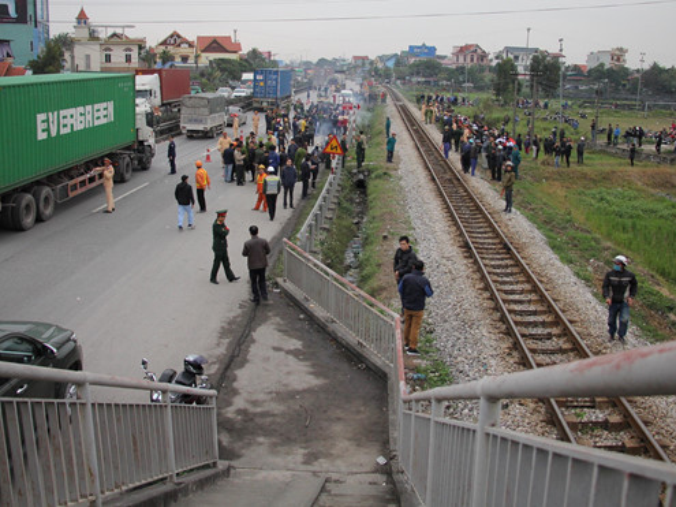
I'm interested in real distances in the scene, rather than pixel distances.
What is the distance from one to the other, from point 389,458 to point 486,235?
13.0m

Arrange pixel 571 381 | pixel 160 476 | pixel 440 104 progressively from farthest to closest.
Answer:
pixel 440 104 → pixel 160 476 → pixel 571 381

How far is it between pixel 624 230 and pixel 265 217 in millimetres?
12624

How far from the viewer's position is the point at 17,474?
3750mm

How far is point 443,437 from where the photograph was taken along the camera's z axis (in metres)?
4.66

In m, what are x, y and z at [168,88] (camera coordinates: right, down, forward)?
(-11.28, -11.02, 50.72)

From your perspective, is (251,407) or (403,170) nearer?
(251,407)

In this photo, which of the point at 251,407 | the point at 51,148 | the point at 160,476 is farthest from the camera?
the point at 51,148

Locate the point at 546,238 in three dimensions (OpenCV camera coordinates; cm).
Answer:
(584, -42, 2091)

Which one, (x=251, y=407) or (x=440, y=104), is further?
(x=440, y=104)

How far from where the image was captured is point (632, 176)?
36533mm

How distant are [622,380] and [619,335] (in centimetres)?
1185

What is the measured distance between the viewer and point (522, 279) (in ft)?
53.8

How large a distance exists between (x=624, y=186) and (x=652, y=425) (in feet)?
89.2

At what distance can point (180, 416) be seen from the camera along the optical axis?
6.64 meters

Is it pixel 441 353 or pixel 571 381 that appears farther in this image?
pixel 441 353

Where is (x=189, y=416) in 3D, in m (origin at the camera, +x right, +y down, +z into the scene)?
(-1.35, 1.48, 6.92)

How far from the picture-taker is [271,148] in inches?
1033

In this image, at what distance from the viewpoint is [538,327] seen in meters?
13.6

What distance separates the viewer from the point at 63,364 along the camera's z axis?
8324 mm

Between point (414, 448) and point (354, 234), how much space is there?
1783cm

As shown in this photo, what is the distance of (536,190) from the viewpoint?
30232mm

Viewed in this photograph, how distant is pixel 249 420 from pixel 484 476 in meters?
6.56
